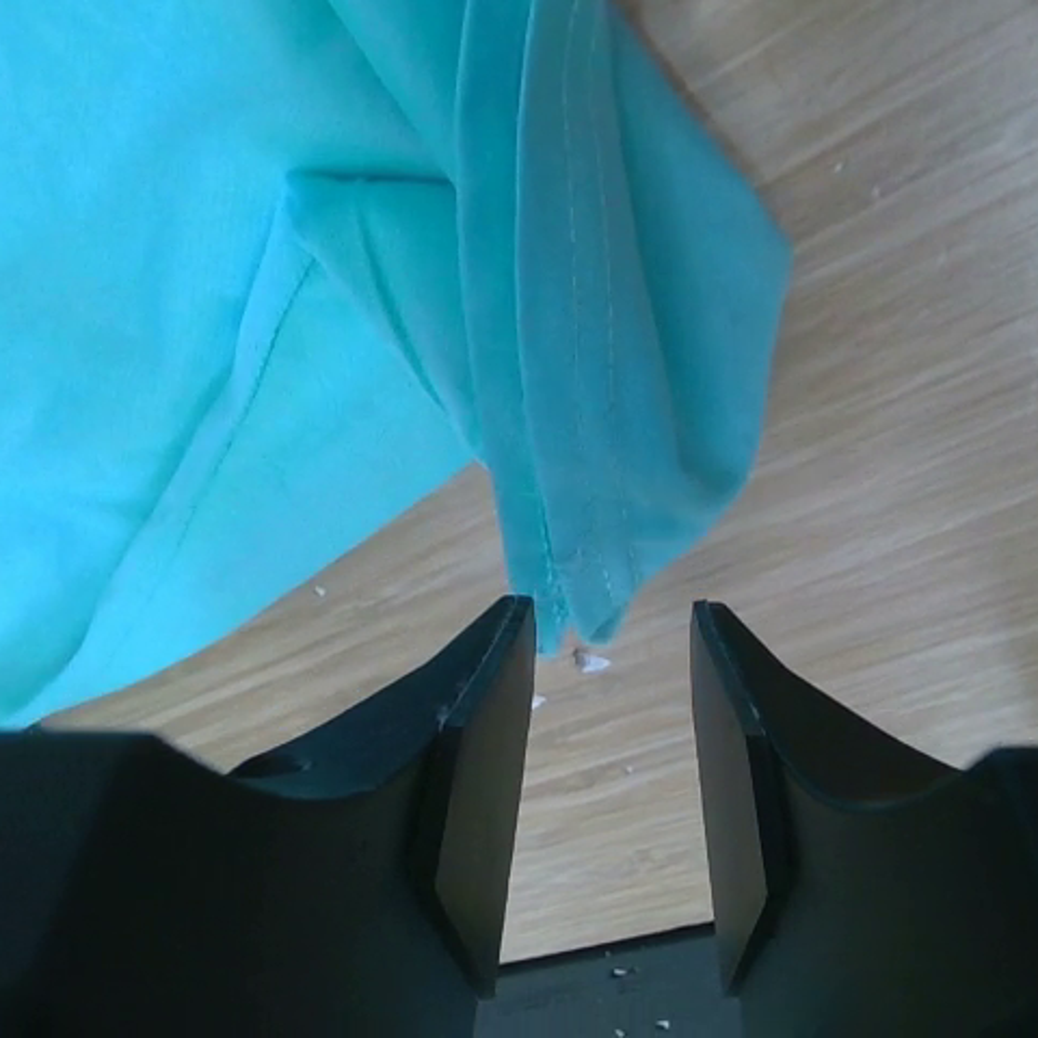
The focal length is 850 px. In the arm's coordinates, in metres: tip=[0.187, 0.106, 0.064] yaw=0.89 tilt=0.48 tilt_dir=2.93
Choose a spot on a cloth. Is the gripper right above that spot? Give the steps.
Cloth: pixel (277, 260)
Spot straight below the gripper: (649, 531)
Gap right in the picture ≈ -0.084 m
Gap up in the picture ≈ 0.051 m
Picture right, in the arm's axes = (cos(yaw), sin(yaw)) = (cos(0.89), sin(0.89)) = (0.629, 0.777)
Picture up, in the arm's axes = (-sin(yaw), cos(yaw)) = (-0.777, 0.629)
Move = gap right × picture right + gap up × picture up = -0.084 × (0.629, 0.777) + 0.051 × (-0.777, 0.629) = (-0.092, -0.033) m
Goal = tip + move = (0.187, 0.106) + (-0.092, -0.033) = (0.095, 0.073) m
Length of the move = √((-0.092)² + (-0.033)²) = 0.098 m
Lined up (within 0.02 m)? 0.098 ≥ 0.02, so no
